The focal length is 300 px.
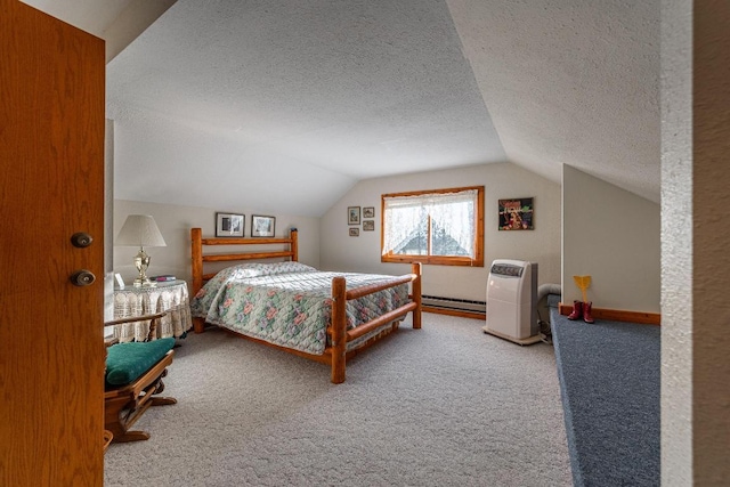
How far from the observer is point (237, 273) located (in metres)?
3.60

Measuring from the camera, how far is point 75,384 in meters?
1.06

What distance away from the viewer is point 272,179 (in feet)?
13.5

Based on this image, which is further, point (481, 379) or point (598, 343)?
point (481, 379)

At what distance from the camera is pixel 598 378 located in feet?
4.89

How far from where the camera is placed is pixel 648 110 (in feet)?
3.84

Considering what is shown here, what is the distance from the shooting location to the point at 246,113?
2506mm

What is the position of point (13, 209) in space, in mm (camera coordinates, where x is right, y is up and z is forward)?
(-1113, 108, 951)

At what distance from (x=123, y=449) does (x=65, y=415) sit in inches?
34.1

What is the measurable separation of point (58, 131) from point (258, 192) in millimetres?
3225

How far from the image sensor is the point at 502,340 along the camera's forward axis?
333cm

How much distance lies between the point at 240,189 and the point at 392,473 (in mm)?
3620

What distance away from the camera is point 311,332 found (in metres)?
2.53

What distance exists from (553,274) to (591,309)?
54.1 inches

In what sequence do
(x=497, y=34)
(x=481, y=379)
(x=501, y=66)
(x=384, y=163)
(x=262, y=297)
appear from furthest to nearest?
1. (x=384, y=163)
2. (x=262, y=297)
3. (x=481, y=379)
4. (x=501, y=66)
5. (x=497, y=34)

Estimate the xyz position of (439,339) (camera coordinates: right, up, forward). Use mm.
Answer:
(840, -1077, 3381)

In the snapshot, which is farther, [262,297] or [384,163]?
[384,163]

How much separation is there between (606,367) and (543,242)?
2.50 metres

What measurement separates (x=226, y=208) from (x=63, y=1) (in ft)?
9.71

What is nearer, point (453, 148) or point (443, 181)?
point (453, 148)

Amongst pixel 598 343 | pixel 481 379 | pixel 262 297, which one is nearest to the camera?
pixel 598 343

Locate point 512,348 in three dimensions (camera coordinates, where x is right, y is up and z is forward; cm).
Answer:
(152, -108, 309)

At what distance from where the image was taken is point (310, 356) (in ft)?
9.09
